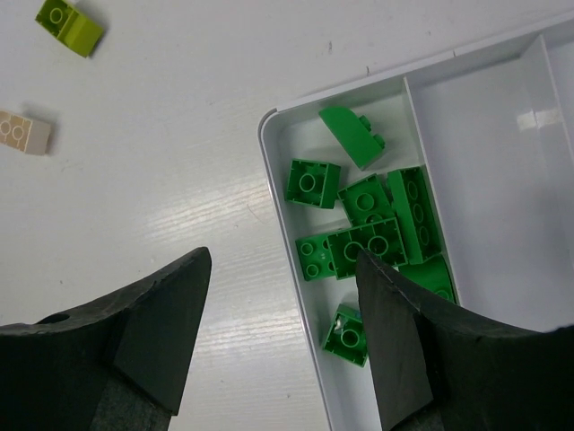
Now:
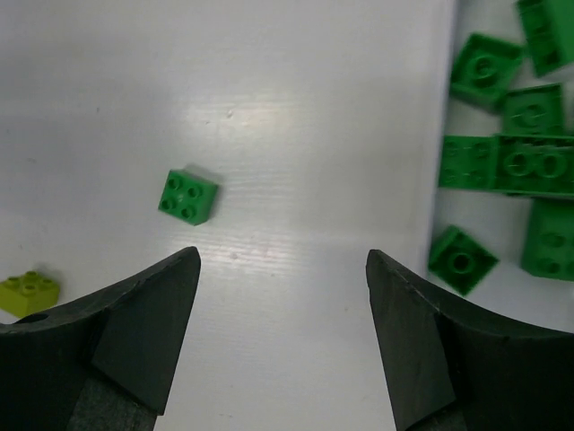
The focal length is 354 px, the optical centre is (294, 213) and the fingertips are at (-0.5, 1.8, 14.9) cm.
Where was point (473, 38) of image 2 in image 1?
[294, 162]
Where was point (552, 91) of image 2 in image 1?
[371, 180]
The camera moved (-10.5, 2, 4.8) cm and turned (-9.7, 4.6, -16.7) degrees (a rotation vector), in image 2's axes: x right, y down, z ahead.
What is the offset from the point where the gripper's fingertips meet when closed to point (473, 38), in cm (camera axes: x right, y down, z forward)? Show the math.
Same point in image 1: (294, 162)
Lens distortion: small
Corrected for the turn = (294, 162) rotated by (9.7, -4.6, 16.7) degrees = (290, 97)
Parallax in x = 290 - 473 = -183 px
Pixels from centre = 290 - 294 = -4 px
Depth = (focal length * move right - pixels from centre * move ahead) / parallax = (354 * (-10.5) - (-4) * 4.8) / (-183) = (-3717 - (-19.2)) / (-183) = -3697.8 / (-183) = 20.2 cm
Right of the camera: about 10.4 cm
Down from the camera: about -10.2 cm
Offset = (right, down, depth) - fingertips = (10.4, -10.2, 20.2) - (-0.5, 1.8, 14.9) = (10.9, -12.0, 5.3) cm
Between the fingers? no
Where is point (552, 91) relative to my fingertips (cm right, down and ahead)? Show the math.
Same point in image 1: (371, 180)
Lens distortion: small
Corrected for the turn = (371, 180) rotated by (9.7, -4.6, 16.7) degrees = (359, 140)
Parallax in x = 359 - 552 = -193 px
Pixels from centre = 359 - 294 = 65 px
Depth = (focal length * move right - pixels from centre * move ahead) / parallax = (354 * (-10.5) - 65 * 4.8) / (-193) = (-3717 - 312) / (-193) = -4029 / (-193) = 20.9 cm
Right of the camera: about 15.5 cm
Down from the camera: about -7.3 cm
Offset = (right, down, depth) - fingertips = (15.5, -7.3, 20.9) - (-0.5, 1.8, 14.9) = (16.0, -9.1, 6.0) cm
Between the fingers? no
